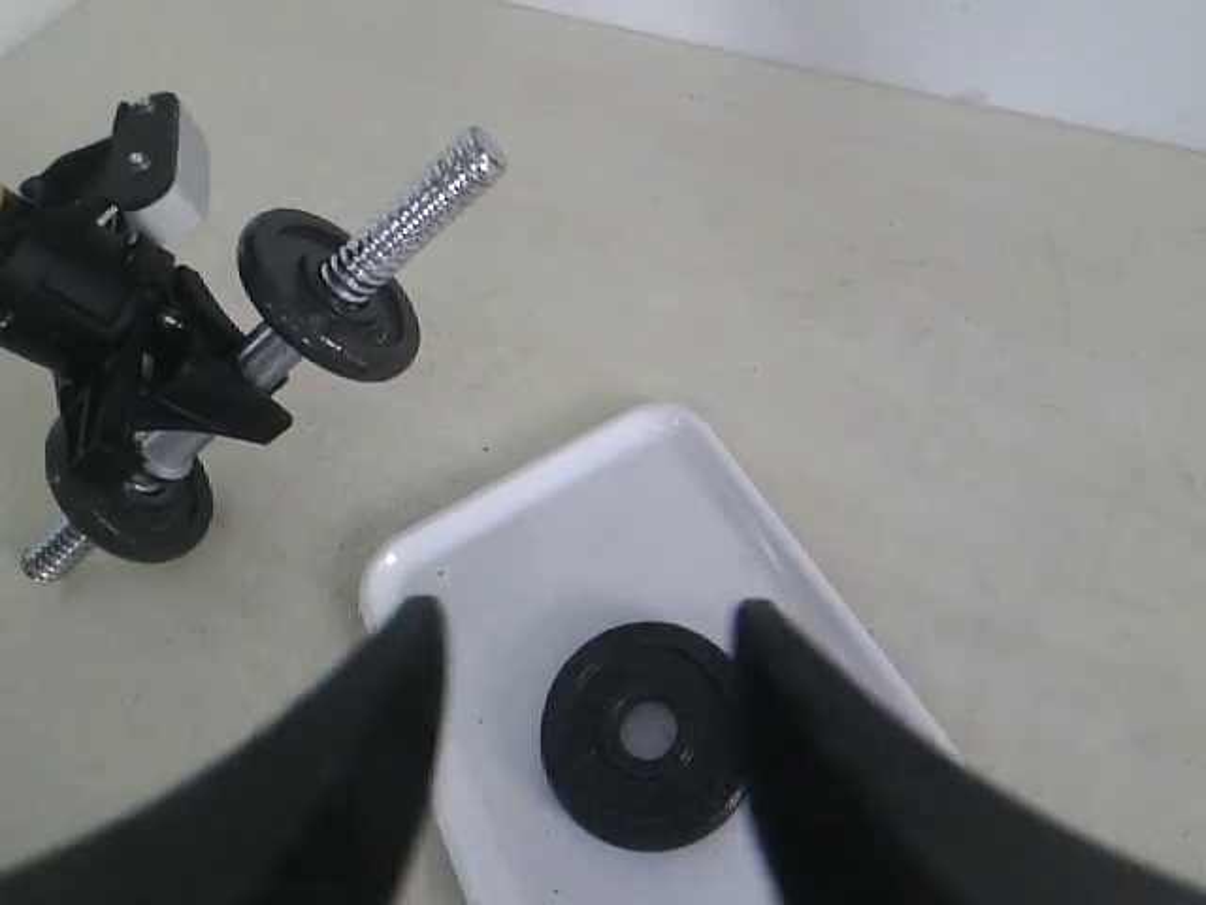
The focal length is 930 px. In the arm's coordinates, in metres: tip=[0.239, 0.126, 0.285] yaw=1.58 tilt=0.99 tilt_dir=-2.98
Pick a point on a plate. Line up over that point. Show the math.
Plate: pixel (643, 732)
Where the gripper would land: below the image
Gap right in the image ≈ -0.038 m
Gap up in the image ≈ 0.076 m
Image right, in the arm's axes = (cos(yaw), sin(yaw)) = (cos(1.58), sin(1.58)) = (-0.009, 1.000)
Image up, in the arm's axes = (-sin(yaw), cos(yaw)) = (-1.000, -0.009)
Move = gap right × image right + gap up × image up = -0.038 × (-0.009, 1.000) + 0.076 × (-1.000, -0.009) = (-0.076, -0.039) m
Target = tip + move = (0.239, 0.126) + (-0.076, -0.039) = (0.163, 0.087) m
Length of the move = √((-0.076)² + (-0.039)²) = 0.085 m
Already lined up (within 0.02 m)? 0.085 ≥ 0.02, so no
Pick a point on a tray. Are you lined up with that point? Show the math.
Tray: pixel (568, 530)
Where the gripper would land: below the image
Gap right in the image ≈ -0.075 m
Gap up in the image ≈ 0.181 m
Image right, in the arm's axes = (cos(yaw), sin(yaw)) = (cos(1.58), sin(1.58)) = (-0.009, 1.000)
Image up, in the arm's axes = (-sin(yaw), cos(yaw)) = (-1.000, -0.009)
Move = gap right × image right + gap up × image up = -0.075 × (-0.009, 1.000) + 0.181 × (-1.000, -0.009) = (-0.180, -0.077) m
Target = tip + move = (0.239, 0.126) + (-0.180, -0.077) = (0.059, 0.049) m
Length of the move = √((-0.180)² + (-0.077)²) = 0.196 m
Lined up (within 0.02 m)? 0.196 ≥ 0.02, so no
